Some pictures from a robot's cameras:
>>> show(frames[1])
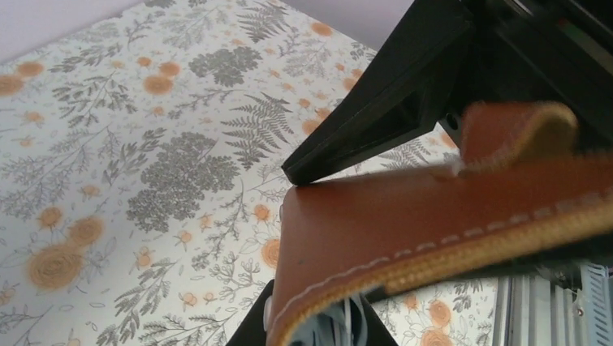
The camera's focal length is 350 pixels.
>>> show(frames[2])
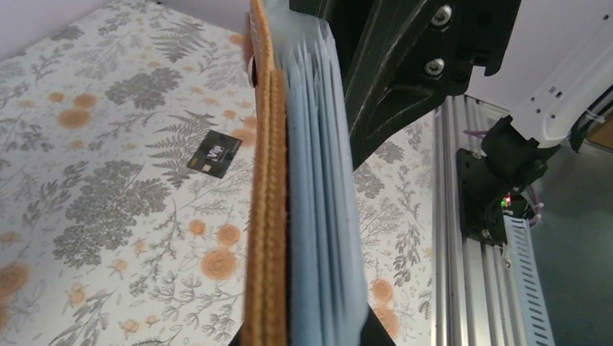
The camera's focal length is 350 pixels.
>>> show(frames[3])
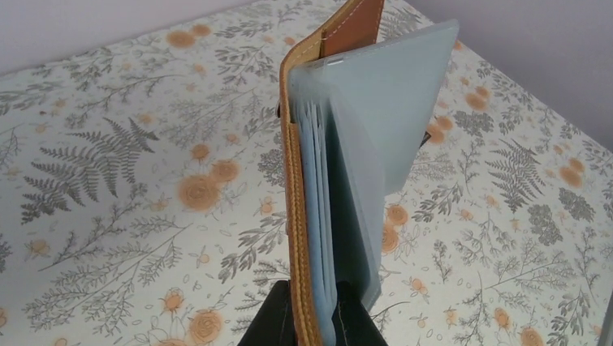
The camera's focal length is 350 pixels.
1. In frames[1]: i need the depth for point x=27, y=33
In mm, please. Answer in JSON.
{"value_mm": 470}
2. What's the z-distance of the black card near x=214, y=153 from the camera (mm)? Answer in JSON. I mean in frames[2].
{"value_mm": 515}
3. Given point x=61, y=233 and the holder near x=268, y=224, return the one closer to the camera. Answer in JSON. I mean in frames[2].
{"value": "holder near x=268, y=224"}
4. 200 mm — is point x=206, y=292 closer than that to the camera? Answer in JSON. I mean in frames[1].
{"value": false}
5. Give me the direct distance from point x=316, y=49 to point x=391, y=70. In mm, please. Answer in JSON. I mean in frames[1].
{"value_mm": 593}
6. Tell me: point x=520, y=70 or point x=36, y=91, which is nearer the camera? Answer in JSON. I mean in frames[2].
{"value": "point x=36, y=91"}
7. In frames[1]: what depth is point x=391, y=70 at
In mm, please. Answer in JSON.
{"value_mm": 112}
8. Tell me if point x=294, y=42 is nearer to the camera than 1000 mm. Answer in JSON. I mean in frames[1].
{"value": true}
